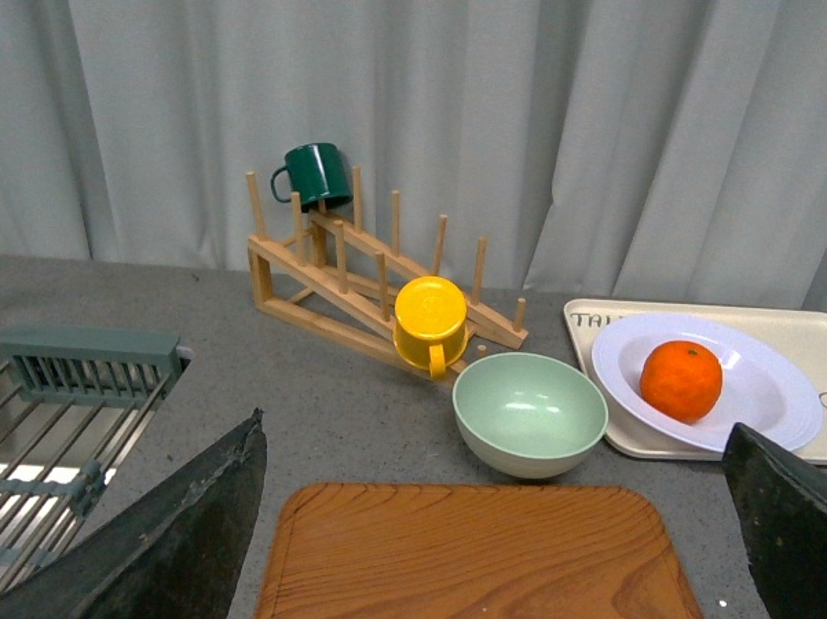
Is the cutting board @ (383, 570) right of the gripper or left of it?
Left.
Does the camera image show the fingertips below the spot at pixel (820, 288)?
Yes.
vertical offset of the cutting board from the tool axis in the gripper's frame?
27.1 centimetres down.
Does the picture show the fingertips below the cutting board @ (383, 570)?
No.
